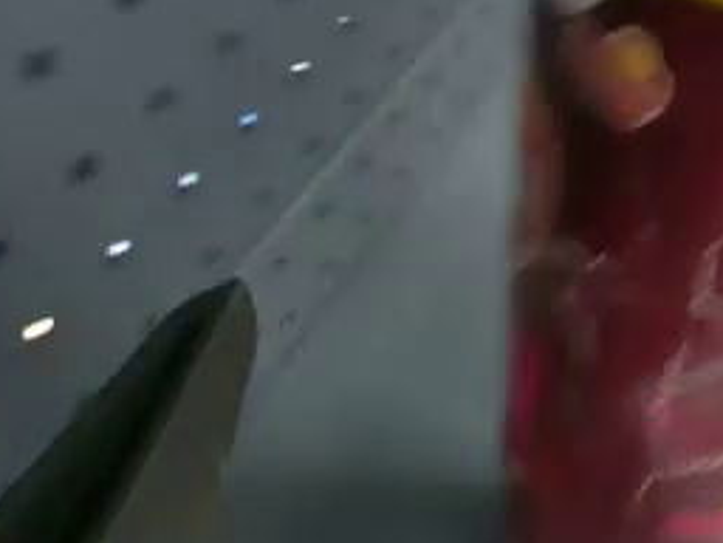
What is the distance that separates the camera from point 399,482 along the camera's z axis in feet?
0.910

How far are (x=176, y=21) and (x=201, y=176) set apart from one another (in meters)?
0.039

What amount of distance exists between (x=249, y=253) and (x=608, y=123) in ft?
0.619

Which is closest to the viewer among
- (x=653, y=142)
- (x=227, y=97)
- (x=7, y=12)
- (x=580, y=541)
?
(x=653, y=142)

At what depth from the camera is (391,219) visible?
1.175 ft

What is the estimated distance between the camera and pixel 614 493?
0.143 meters

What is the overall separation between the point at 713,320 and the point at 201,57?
167 mm

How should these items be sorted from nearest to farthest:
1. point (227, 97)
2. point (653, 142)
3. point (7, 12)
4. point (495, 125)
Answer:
point (653, 142) → point (7, 12) → point (227, 97) → point (495, 125)

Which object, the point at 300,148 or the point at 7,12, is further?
the point at 300,148

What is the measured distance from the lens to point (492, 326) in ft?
1.043

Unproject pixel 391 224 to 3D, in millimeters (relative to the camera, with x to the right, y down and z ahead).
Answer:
(13, -16, 358)

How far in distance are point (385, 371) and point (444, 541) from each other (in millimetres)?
65

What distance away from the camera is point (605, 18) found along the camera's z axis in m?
0.095

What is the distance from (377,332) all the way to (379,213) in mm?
51

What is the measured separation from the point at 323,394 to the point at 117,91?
0.392ft

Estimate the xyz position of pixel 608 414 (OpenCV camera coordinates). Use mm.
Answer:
(36, 21, 131)

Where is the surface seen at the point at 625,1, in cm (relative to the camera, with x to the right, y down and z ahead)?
(2.6, -2.6, 9.1)

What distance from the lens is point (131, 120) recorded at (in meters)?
0.227

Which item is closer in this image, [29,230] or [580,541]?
[580,541]

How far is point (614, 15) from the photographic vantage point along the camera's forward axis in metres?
0.094

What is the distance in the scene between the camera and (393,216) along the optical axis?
0.360m

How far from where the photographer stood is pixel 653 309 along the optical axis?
0.113 metres
